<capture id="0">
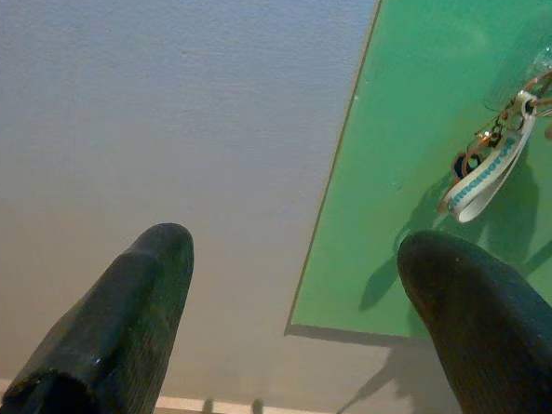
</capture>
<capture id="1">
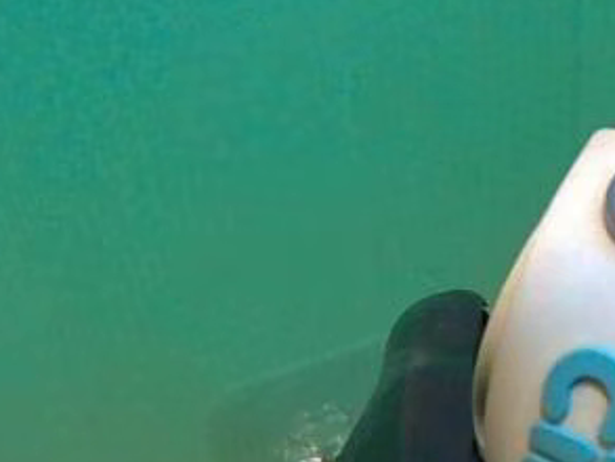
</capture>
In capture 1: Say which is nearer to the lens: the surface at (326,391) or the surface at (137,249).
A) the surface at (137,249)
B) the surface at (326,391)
A) the surface at (137,249)
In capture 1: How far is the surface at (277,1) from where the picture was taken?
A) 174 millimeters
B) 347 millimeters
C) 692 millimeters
A) 174 millimeters
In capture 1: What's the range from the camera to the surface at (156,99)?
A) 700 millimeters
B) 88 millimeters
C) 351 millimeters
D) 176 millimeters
D) 176 millimeters
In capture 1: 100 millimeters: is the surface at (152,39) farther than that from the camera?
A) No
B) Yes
B) Yes
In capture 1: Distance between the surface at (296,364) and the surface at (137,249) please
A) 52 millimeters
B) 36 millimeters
A) 52 millimeters
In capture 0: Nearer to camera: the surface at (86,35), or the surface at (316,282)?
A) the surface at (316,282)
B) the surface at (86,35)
B) the surface at (86,35)
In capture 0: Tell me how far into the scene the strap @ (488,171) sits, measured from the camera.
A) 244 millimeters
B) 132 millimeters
A) 244 millimeters
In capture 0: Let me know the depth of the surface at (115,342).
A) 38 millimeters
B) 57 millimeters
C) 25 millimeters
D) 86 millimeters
B) 57 millimeters
